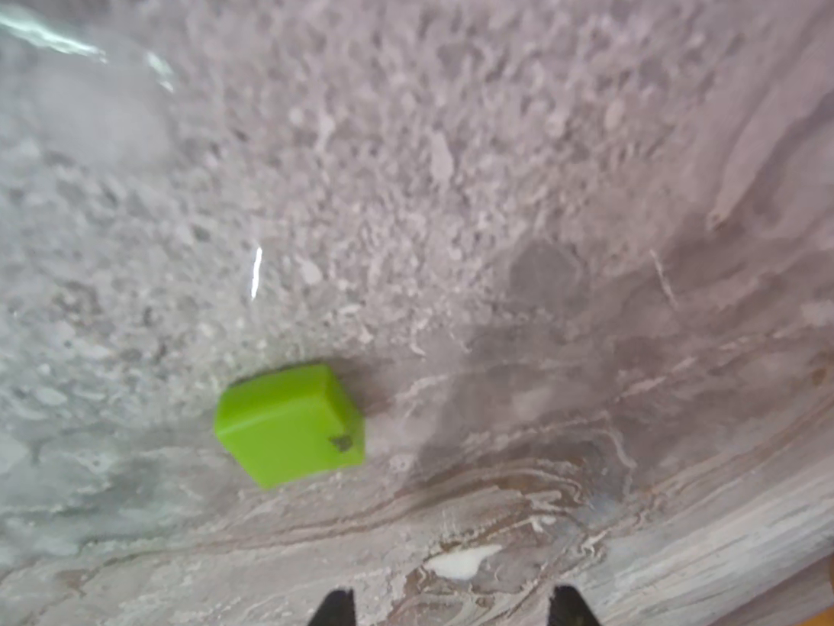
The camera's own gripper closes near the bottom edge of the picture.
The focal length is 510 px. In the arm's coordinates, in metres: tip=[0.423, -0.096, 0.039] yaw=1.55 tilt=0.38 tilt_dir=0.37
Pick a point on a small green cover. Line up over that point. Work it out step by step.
Small green cover: at (288, 422)
Going straight down, the gripper lands at: (437, 489)
Offset right in the image: about -0.023 m
Offset up in the image: about 0.038 m
Image right, in the arm's axes = (cos(yaw), sin(yaw)) = (cos(1.55), sin(1.55)) = (0.021, 1.000)
Image up, in the arm's axes = (-sin(yaw), cos(yaw)) = (-1.000, 0.021)
Move = offset right * image right + offset up * image up = -0.023 * (0.021, 1.000) + 0.038 * (-1.000, 0.021) = (-0.038, -0.022) m
New position = tip + move = (0.423, -0.096) + (-0.038, -0.022) = (0.385, -0.118) m
Length of the move = sqrt((-0.038)^2 + (-0.022)^2) = 0.044 m
Already lined up (within 0.02 m)? 0.044 >= 0.02, so no
